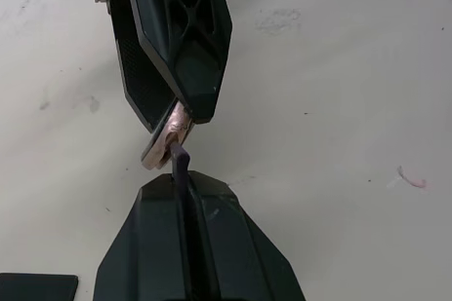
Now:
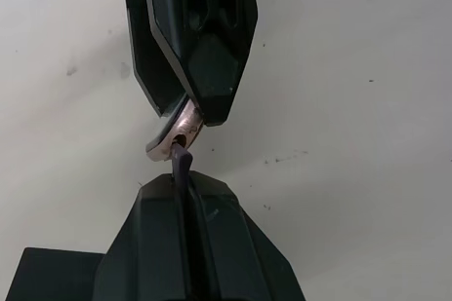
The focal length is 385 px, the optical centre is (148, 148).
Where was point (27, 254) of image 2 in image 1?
[2, 279]
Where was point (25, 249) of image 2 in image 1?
[0, 275]
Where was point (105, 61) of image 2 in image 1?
[76, 96]
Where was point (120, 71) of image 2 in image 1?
[90, 105]
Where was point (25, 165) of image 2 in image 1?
[0, 195]
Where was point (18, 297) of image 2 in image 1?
out of view
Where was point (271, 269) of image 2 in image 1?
on the gripper
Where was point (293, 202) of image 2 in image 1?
hidden
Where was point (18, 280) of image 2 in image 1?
out of view
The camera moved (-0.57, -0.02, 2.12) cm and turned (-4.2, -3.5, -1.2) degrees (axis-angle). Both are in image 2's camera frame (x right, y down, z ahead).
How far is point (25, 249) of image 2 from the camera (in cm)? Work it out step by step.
Same point in image 1: (0, 275)
Lens distortion: small
Corrected for the turn = (0, 275) rotated by (4.2, 3.5, 1.2) degrees = (27, 239)
Parallax in y = 239 - 249 = -10 px
Pixels from centre = 239 - 148 = 91 px
Depth = (focal length · move down - pixels from centre · move ahead) / parallax = (385 · (-0.02) - 91 · 2.12) / (-10) = (-7.7 - 192.92) / (-10) = -200.62 / (-10) = 20.1 cm
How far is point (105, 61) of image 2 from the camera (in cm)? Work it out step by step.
Same point in image 1: (76, 96)
Lens distortion: small
Corrected for the turn = (76, 96) rotated by (4.2, 3.5, 1.2) degrees = (101, 66)
Parallax in y = 66 - 61 = 5 px, too small to triangulate
Estimated depth ≈ 28.4 cm
